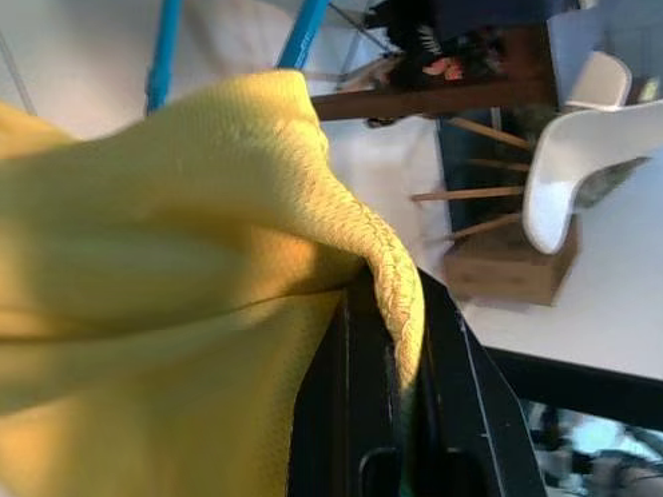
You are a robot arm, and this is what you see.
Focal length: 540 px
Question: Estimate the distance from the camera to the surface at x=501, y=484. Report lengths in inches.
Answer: Approximately 2.6 inches.

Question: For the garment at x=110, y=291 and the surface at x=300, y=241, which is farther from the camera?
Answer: The garment at x=110, y=291 is further away.

